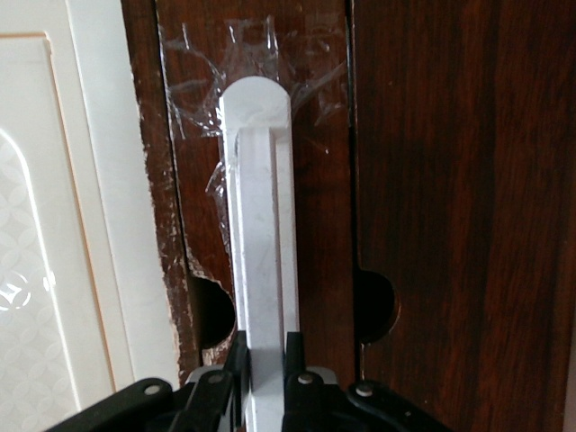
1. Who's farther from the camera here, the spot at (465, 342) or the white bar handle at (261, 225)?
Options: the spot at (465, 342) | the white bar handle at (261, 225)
the spot at (465, 342)
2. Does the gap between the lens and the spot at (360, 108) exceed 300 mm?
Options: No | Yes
No
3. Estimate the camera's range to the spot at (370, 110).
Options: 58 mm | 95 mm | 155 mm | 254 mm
155 mm
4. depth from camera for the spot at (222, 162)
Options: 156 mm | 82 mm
156 mm
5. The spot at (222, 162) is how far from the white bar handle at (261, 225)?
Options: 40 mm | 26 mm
40 mm
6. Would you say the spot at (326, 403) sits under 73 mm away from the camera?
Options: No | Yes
No
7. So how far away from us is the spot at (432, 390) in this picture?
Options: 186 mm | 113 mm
186 mm
